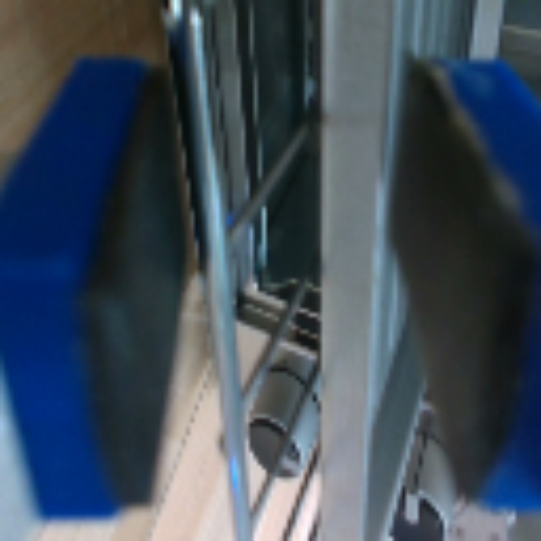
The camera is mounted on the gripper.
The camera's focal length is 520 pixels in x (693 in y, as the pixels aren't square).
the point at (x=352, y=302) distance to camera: 4 inches
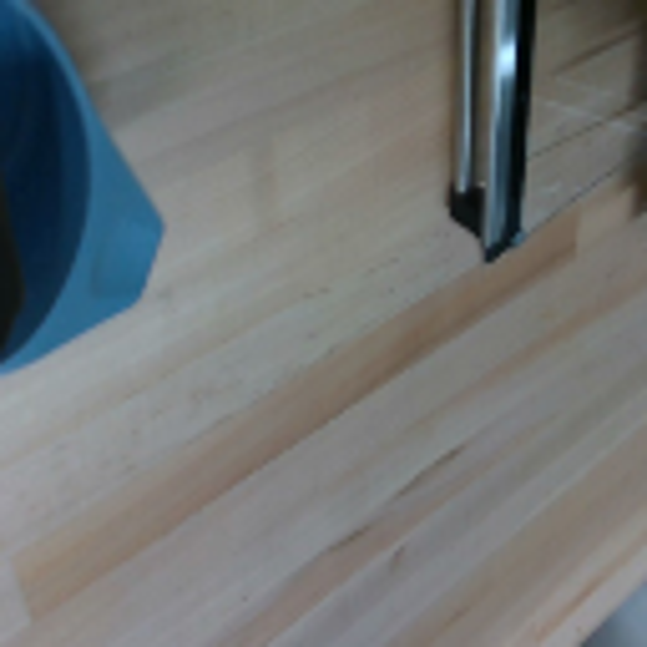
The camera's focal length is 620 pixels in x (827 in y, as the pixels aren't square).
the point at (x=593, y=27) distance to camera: 15 inches
